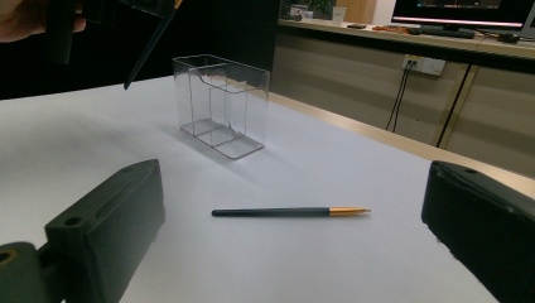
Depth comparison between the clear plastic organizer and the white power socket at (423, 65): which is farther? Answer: white power socket
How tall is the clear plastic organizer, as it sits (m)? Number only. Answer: 0.097
